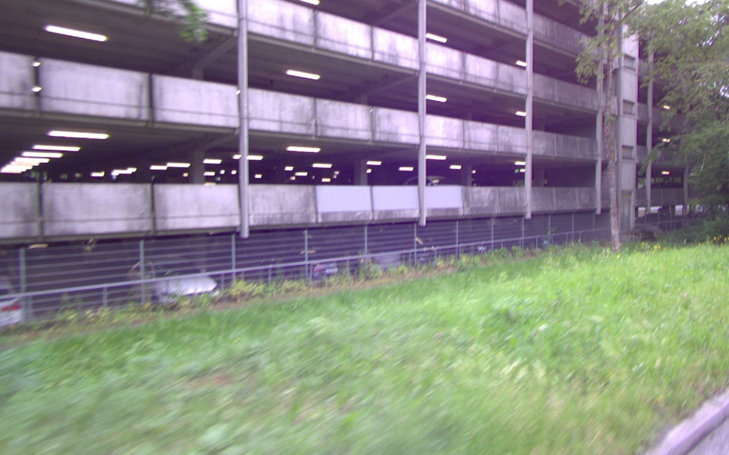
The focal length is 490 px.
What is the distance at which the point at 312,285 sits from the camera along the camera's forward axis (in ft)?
54.2

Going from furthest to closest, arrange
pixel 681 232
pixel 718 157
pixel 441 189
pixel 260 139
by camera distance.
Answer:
pixel 681 232
pixel 718 157
pixel 441 189
pixel 260 139

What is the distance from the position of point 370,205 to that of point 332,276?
2.83 m

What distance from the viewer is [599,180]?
2842 cm

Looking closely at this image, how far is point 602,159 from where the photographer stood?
28213mm

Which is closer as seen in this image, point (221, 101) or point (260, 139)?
point (221, 101)

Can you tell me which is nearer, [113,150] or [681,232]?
[113,150]

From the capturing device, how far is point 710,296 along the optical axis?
243 inches

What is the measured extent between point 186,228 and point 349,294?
488 centimetres

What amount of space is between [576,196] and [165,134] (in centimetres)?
2145

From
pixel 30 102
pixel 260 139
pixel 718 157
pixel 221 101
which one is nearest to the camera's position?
pixel 30 102

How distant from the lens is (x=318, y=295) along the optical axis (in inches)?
599

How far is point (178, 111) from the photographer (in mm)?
13646

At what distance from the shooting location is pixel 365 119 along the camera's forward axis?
690 inches

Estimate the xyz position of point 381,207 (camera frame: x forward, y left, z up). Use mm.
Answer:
(18168, -647, 721)

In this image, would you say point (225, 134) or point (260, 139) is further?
point (260, 139)

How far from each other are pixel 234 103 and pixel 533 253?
1639 cm

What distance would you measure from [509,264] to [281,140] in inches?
393

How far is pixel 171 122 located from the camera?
44.4 feet

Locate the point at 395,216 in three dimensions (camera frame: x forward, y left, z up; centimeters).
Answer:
(1856, -119, 40)

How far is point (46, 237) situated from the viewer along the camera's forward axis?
12.2 meters

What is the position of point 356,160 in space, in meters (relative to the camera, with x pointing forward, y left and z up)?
(22.66, 0.36, 3.03)

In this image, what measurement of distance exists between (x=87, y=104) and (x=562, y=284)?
11.7 meters
